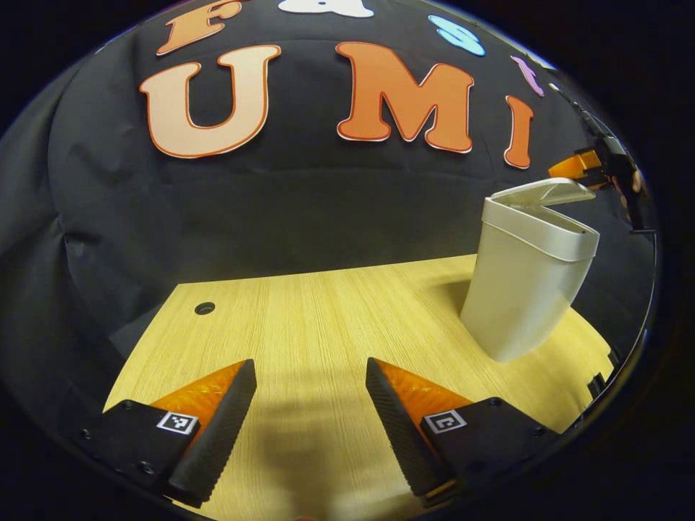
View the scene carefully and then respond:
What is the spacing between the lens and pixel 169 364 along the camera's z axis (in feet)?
1.018

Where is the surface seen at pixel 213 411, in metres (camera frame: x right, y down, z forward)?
(-0.057, 0.078, 0.070)

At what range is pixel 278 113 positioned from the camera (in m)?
0.345

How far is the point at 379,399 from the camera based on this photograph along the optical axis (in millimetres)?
113

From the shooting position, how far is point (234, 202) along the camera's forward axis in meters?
0.429

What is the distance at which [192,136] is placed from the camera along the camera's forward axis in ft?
1.029

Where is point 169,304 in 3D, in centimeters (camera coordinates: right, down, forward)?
(-46.3, 13.2, 46.9)

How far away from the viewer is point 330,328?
45.0 centimetres

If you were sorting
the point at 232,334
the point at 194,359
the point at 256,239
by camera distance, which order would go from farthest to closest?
the point at 256,239, the point at 232,334, the point at 194,359

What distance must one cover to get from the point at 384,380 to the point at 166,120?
567 mm

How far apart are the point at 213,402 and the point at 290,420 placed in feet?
0.863

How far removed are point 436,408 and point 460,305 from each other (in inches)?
19.39

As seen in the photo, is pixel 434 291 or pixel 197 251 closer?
pixel 197 251

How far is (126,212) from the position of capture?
34.2 centimetres

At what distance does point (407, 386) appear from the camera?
0.107m

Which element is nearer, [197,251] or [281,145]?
[281,145]

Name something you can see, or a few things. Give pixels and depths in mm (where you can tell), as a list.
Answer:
- big wooden counter (311, 318): 472 mm
- white garbage bin (520, 290)

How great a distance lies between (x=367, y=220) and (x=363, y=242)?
69 millimetres
